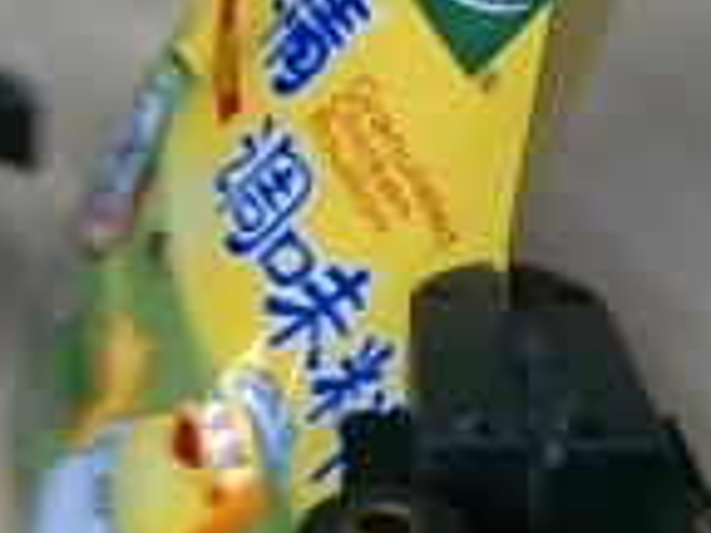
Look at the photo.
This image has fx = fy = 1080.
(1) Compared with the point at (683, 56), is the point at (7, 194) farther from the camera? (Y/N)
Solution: Y
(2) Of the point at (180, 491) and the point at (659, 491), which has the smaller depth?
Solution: point at (659, 491)
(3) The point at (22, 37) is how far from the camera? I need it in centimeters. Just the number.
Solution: 36.5
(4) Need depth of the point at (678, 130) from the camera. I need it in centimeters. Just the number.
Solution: 23.3
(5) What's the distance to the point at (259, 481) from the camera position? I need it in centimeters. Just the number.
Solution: 13.8
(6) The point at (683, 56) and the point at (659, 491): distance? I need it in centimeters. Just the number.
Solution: 18.8
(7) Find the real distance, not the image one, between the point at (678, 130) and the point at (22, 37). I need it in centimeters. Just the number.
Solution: 23.1
